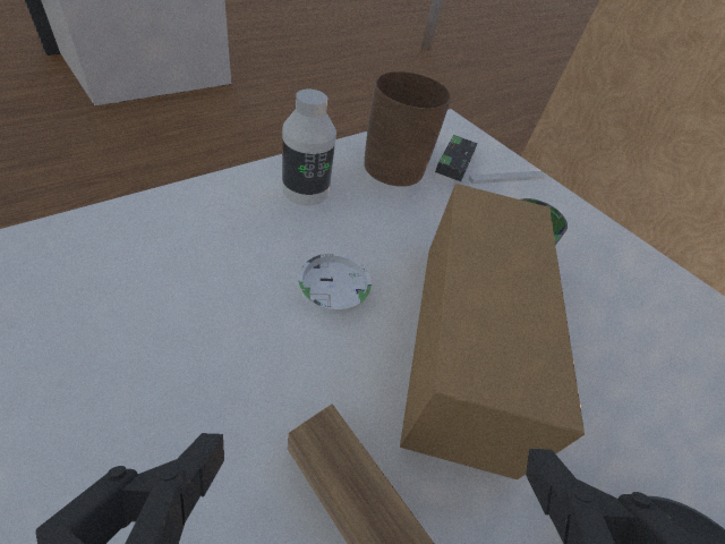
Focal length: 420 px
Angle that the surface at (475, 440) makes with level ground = 90°
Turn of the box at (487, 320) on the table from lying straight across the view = 78°
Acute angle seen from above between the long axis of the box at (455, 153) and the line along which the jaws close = 70°
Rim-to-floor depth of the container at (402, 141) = 0.095 metres
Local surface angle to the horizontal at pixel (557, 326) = 0°
